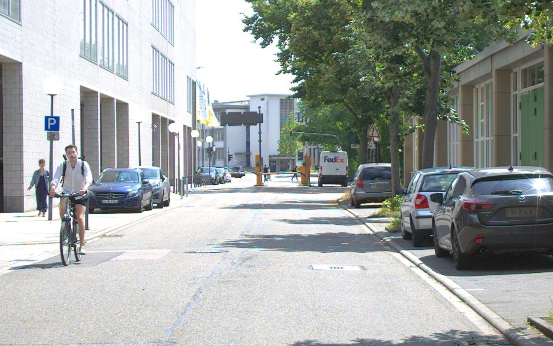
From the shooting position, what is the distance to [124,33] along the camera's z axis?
206ft

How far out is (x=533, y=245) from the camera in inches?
705

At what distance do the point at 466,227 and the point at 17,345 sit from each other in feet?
30.3

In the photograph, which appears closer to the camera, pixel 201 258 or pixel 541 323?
pixel 541 323

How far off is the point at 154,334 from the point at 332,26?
134 feet

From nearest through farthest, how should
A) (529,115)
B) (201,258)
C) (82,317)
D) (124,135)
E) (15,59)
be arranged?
1. (82,317)
2. (201,258)
3. (529,115)
4. (15,59)
5. (124,135)

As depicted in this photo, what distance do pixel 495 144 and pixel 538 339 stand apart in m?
32.1

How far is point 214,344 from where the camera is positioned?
1117cm

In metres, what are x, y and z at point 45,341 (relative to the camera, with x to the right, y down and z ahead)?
(-2.04, 1.47, 11.42)

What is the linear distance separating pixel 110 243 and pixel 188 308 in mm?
12983

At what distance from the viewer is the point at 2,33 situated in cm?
3715

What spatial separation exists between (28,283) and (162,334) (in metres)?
5.95

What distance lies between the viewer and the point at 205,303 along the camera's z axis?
14263mm

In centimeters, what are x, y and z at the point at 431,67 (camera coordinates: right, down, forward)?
(369, -248, 3069)

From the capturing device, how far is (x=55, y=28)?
4483 cm

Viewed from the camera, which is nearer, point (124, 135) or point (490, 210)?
point (490, 210)

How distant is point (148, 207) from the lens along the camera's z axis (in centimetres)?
4196

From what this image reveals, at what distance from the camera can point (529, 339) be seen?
11.4 metres

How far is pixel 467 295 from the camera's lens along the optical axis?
49.7ft

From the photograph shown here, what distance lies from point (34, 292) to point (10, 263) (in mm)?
4874

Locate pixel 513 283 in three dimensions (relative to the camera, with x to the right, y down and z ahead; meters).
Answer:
(2.98, 1.38, 16.17)

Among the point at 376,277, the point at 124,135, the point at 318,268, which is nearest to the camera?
the point at 376,277
